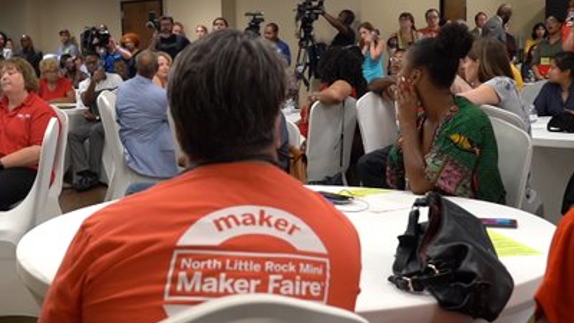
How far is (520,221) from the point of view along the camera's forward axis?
2.03 metres

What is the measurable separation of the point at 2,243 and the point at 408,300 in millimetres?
2222

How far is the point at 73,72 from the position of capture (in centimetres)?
879

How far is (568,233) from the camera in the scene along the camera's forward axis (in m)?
1.08

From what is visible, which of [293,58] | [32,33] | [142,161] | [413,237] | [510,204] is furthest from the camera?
[32,33]

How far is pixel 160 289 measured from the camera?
0.94 metres

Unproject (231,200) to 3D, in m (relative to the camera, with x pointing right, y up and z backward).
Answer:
(-0.07, -0.05, -1.01)

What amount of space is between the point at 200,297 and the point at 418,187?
1.69 metres

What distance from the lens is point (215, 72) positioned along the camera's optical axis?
106 centimetres

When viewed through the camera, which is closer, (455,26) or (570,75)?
(455,26)

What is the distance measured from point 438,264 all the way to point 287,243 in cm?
49

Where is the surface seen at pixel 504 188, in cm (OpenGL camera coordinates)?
(71, -9, -263)

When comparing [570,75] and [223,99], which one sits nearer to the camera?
[223,99]

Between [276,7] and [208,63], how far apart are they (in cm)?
1032

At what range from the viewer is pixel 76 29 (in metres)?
14.2

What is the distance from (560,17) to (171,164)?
6.81 metres

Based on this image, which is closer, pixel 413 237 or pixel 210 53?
pixel 210 53

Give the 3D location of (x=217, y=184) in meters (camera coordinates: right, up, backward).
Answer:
(-0.09, -0.03, -1.03)

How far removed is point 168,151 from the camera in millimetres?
4495

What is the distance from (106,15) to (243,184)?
13191 millimetres

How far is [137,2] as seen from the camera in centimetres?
1302

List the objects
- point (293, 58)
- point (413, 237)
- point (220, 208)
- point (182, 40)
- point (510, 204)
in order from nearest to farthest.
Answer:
point (220, 208)
point (413, 237)
point (510, 204)
point (182, 40)
point (293, 58)

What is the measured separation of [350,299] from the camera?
1100 mm
